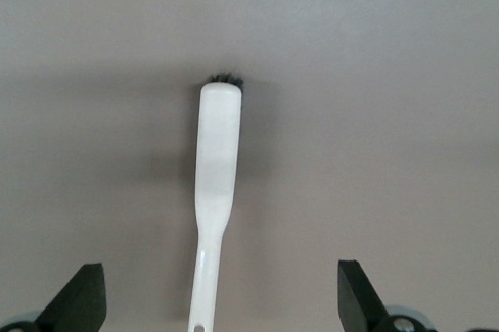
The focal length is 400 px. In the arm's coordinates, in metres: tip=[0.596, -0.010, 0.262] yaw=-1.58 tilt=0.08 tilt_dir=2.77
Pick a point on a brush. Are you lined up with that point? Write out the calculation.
Brush: pixel (219, 122)
Going straight down, the gripper lands at: (242, 133)
Offset right in the image ≈ -0.019 m
Offset up in the image ≈ 0.021 m
Image right, in the arm's axes = (cos(yaw), sin(yaw)) = (cos(-1.58), sin(-1.58)) = (-0.009, -1.000)
Image up, in the arm's axes = (-sin(yaw), cos(yaw)) = (1.000, -0.009)
Move = offset right * image right + offset up * image up = -0.019 * (-0.009, -1.000) + 0.021 * (1.000, -0.009) = (0.021, 0.019) m
Target = tip + move = (0.596, -0.010) + (0.021, 0.019) = (0.617, 0.009) m
Length of the move = sqrt(0.021^2 + 0.019^2) = 0.028 m
Lined up (within 0.02 m)? 0.028 >= 0.02, so no
